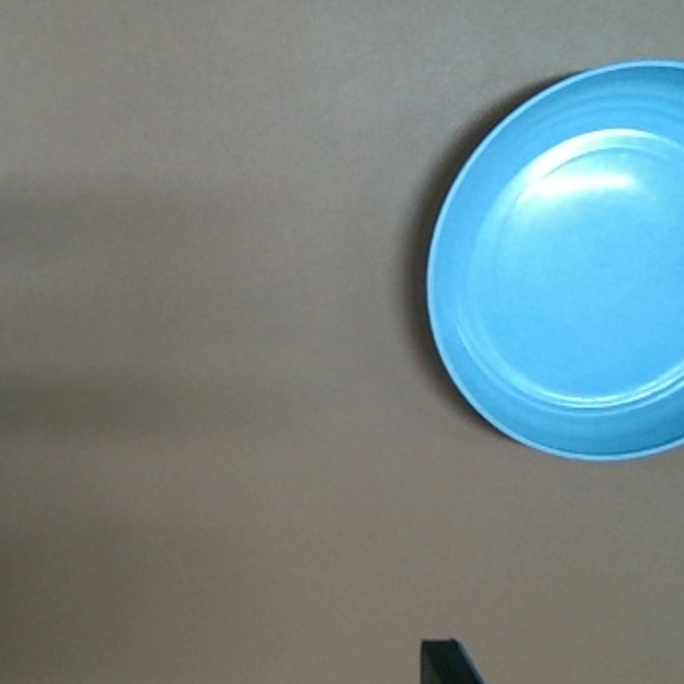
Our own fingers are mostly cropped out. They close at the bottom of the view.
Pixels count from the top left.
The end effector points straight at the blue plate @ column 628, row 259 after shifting 21.2 cm to the right and 8.8 cm up.
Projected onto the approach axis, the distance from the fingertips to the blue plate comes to 24.8 cm.
